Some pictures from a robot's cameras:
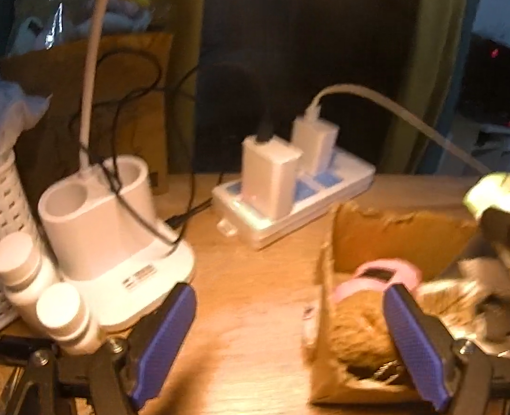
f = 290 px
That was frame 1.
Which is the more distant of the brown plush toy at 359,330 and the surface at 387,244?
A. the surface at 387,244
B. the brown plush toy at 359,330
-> A
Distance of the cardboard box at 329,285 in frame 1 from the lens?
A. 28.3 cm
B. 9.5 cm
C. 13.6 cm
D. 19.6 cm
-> C
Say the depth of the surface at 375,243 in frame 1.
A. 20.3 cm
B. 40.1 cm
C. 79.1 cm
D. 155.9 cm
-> A
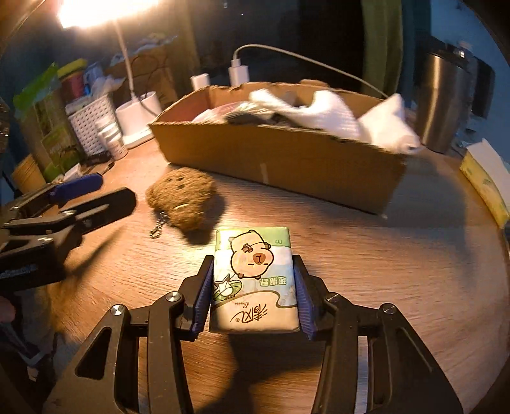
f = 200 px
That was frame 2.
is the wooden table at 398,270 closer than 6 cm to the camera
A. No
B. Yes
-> A
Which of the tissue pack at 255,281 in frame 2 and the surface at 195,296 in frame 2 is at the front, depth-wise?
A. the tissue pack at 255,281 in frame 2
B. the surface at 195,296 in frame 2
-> B
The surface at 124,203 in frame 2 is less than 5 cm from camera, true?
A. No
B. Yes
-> A
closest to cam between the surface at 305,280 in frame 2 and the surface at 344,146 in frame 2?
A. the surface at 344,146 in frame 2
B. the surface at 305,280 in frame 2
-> B
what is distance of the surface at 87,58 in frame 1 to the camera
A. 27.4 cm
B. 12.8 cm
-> B
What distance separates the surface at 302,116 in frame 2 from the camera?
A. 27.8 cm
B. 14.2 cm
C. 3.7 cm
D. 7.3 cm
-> B
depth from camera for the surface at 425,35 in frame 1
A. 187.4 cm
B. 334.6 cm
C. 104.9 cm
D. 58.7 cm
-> D
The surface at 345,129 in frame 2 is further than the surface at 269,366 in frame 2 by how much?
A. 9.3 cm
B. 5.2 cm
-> B
